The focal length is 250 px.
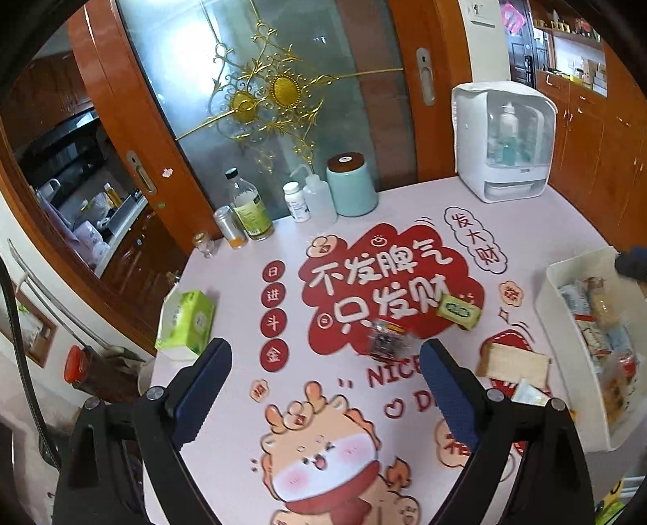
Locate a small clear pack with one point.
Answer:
(386,338)

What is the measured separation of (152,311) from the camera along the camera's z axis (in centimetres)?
123.9

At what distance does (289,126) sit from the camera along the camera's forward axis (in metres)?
0.546

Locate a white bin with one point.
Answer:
(571, 282)

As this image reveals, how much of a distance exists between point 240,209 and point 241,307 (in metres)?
0.232

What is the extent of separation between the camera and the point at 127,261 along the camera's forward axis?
3.714 ft

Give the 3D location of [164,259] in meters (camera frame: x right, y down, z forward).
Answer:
(-1.063, -0.031, 1.456)

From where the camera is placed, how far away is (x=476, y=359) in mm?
305

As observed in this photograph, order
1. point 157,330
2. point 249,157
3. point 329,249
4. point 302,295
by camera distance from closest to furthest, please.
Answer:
point 302,295, point 329,249, point 249,157, point 157,330

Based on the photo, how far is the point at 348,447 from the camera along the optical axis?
0.892ft

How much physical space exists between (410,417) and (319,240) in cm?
41.5

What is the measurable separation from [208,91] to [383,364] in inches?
26.62

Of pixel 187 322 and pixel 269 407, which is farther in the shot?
pixel 187 322

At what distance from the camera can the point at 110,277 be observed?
0.971 metres

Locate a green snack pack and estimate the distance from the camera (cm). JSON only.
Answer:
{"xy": [459, 312], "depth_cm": 35.0}

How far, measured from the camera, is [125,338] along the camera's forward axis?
1.007m

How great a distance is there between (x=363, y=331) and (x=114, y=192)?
1.707 m

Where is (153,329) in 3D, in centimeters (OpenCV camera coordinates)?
(-99.5, 38.0, 120.0)

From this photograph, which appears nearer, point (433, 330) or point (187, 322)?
point (433, 330)

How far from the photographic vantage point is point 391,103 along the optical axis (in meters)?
0.531

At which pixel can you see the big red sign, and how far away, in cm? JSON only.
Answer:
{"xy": [390, 291], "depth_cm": 43.5}
